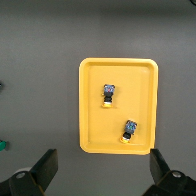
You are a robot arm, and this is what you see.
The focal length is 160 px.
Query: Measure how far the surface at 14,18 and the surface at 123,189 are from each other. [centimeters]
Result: 75.0 centimeters
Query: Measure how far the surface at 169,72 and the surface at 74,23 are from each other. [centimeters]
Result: 37.6 centimeters
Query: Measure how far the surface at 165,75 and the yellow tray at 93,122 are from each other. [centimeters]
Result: 30.5 centimeters
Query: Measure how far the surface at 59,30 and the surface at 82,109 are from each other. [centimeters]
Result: 29.1 centimeters
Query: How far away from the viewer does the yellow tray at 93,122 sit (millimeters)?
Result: Close to 583 millimeters.
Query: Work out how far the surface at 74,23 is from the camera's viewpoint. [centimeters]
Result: It's roughly 55.8 centimeters from the lens.
